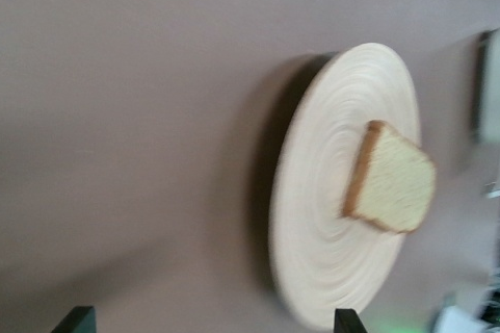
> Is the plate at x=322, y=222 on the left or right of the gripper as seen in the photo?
Right
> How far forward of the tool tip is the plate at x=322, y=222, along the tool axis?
Approximately 9.8 inches
